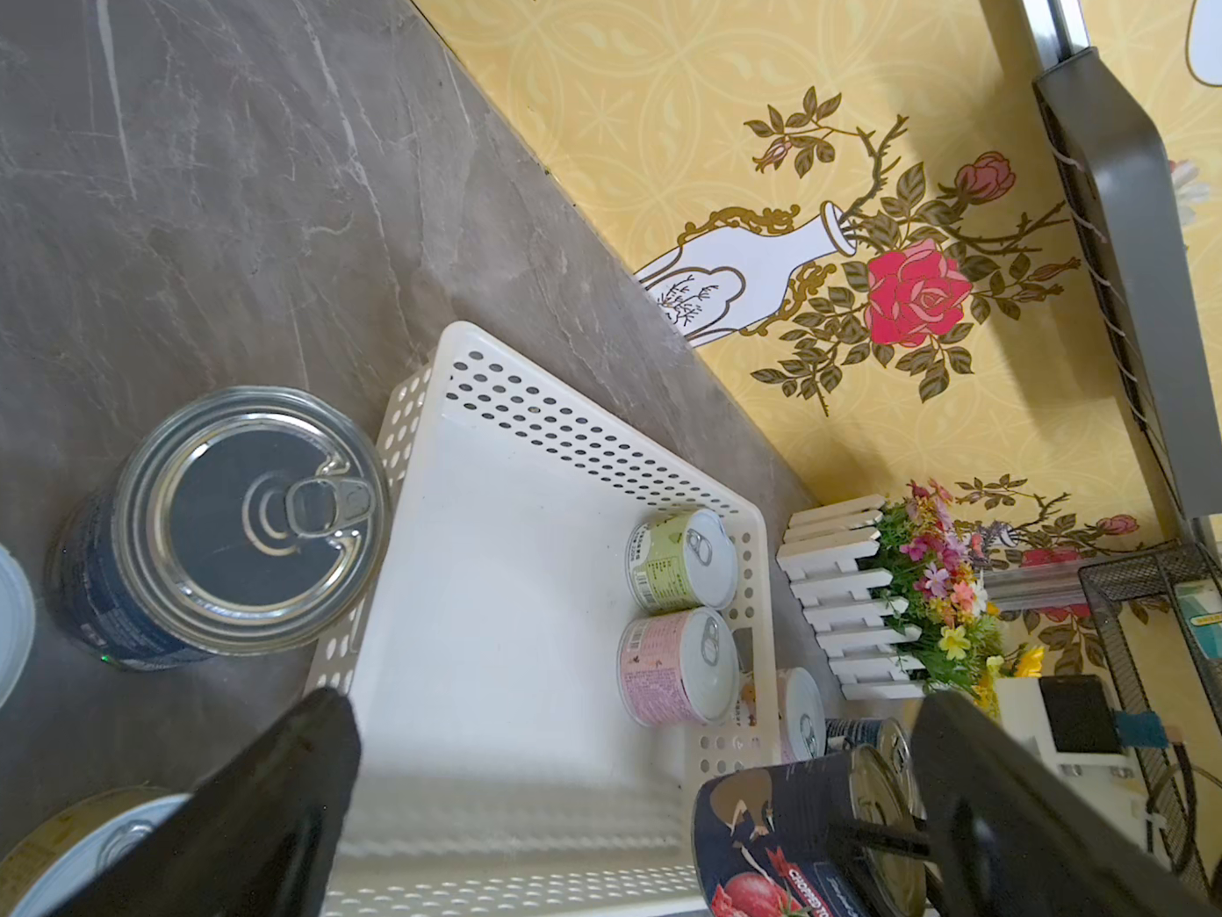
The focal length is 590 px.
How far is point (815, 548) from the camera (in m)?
0.678
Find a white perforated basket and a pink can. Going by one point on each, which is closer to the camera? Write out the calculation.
White perforated basket: at (518, 816), depth: about 35.3 cm
Pink can: at (676, 659), depth: about 43.2 cm
Compare the depths: 35.3 < 43.2
Closer to the camera: white perforated basket
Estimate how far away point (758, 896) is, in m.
0.329
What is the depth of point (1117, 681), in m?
0.726
